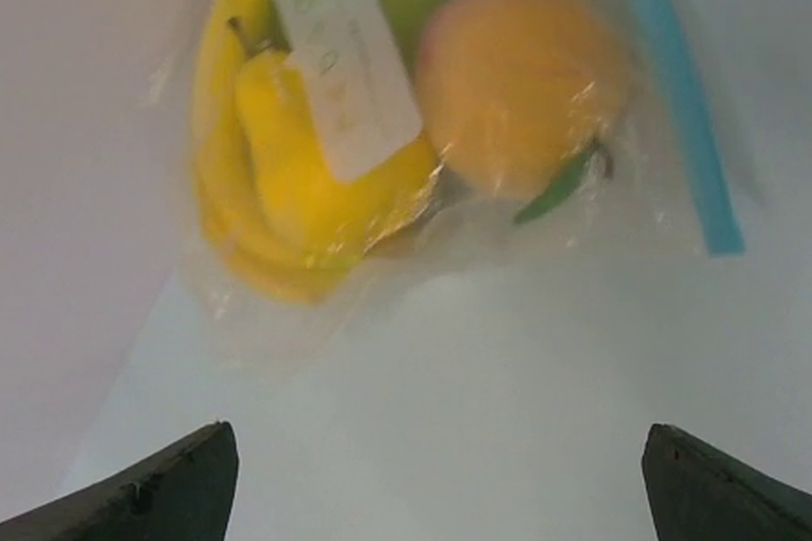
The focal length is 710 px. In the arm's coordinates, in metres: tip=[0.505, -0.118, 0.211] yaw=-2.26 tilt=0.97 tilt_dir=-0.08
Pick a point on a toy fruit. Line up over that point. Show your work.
Toy fruit: pixel (518, 85)
Spot straight below the gripper: (735, 350)
Offset right in the picture ≈ -0.056 m
Offset up in the picture ≈ 0.100 m
Picture right, in the arm's axes = (cos(yaw), sin(yaw)) = (cos(-2.26), sin(-2.26)) = (-0.636, -0.772)
Picture up, in the arm's axes = (-sin(yaw), cos(yaw)) = (0.772, -0.636)
Move = offset right × picture right + offset up × picture up = -0.056 × (-0.636, -0.772) + 0.100 × (0.772, -0.636) = (0.113, -0.020) m
Goal = tip + move = (0.505, -0.118) + (0.113, -0.020) = (0.618, -0.138) m
Distance to move = √(0.113² + (-0.020)²) = 0.115 m
Lined up before moving (within 0.02 m)? 0.115 ≥ 0.02, so no
